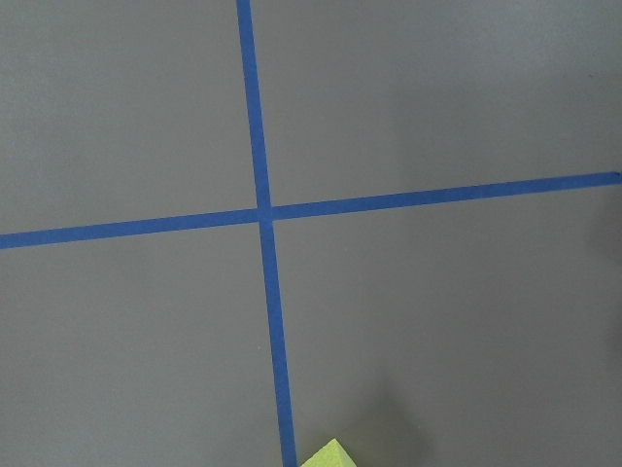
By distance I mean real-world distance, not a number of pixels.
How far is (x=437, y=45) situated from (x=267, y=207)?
17.8 cm

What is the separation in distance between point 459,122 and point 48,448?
374 mm

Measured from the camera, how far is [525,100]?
0.341m

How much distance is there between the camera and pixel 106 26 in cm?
33.2

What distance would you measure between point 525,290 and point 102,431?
0.317 metres

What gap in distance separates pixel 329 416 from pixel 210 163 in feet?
0.657

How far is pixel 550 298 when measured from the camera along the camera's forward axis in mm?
331

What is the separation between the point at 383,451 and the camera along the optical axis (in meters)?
0.318

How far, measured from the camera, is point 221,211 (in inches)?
12.85

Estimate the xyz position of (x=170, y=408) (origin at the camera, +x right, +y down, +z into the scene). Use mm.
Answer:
(-98, 121, 315)

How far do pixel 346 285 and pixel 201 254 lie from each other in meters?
0.106

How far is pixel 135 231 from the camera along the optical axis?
0.323 meters

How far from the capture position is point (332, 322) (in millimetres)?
324

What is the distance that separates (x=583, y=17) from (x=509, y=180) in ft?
0.468

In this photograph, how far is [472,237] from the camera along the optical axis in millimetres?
332

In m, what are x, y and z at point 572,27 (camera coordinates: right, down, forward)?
(0.202, -0.160, 0.346)

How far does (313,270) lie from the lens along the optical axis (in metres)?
0.326

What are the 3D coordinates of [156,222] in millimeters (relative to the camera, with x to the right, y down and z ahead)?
(-111, -9, 324)
